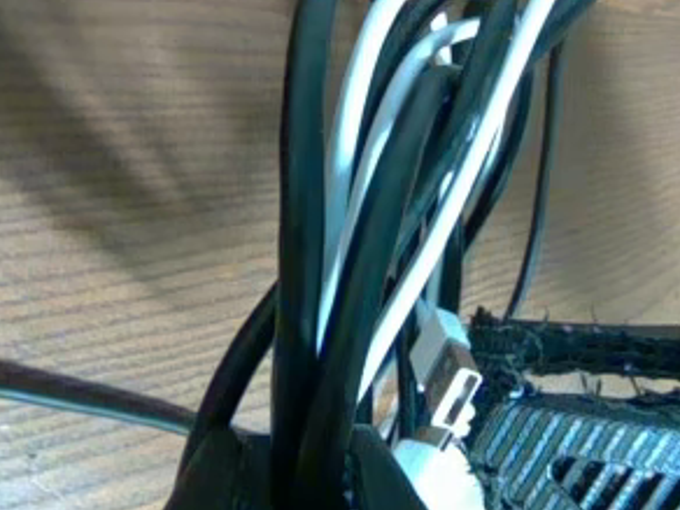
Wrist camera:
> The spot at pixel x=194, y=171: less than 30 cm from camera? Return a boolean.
True
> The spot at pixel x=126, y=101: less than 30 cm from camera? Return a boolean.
True
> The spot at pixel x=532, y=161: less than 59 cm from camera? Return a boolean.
True
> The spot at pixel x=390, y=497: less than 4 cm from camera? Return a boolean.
False
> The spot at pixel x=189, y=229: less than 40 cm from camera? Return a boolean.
True
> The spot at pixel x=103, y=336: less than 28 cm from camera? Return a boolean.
True
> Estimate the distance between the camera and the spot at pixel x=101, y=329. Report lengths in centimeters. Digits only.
19.5
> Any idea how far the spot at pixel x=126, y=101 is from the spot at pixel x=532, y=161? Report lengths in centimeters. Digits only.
20.1
